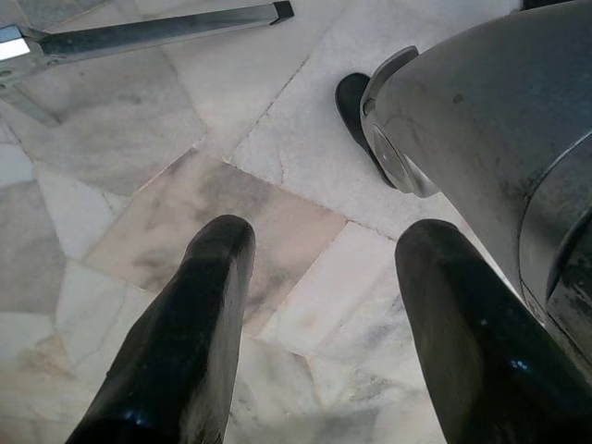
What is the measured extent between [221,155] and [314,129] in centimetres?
15.4

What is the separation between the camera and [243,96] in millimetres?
567

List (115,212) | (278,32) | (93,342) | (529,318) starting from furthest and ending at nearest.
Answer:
(93,342), (115,212), (278,32), (529,318)

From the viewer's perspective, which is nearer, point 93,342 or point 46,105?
point 46,105

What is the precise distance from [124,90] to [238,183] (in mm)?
222

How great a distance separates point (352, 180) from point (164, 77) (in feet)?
1.083

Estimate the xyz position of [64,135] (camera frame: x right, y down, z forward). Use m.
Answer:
(-0.373, -0.139, 0.590)

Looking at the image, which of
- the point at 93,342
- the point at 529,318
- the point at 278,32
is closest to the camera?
the point at 529,318

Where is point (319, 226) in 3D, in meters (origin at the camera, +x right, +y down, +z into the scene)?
(0.037, 0.006, 0.627)

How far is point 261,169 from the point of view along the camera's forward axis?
60.2 cm

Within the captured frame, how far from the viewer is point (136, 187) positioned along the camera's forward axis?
2.024 ft

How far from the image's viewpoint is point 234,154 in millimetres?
595

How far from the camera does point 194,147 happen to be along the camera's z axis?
593 mm

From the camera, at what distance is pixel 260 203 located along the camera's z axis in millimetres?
619

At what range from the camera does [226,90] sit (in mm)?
565

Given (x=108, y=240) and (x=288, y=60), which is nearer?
(x=288, y=60)

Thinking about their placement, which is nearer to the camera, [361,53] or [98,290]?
[361,53]

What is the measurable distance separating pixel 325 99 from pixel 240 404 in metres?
0.628

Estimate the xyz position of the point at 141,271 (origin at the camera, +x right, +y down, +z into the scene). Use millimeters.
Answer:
(-280, 88, 669)

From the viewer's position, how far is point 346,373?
2.390ft

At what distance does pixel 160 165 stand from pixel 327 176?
0.272 m

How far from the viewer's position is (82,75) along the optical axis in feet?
1.830

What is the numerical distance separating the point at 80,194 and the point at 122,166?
9.3 cm
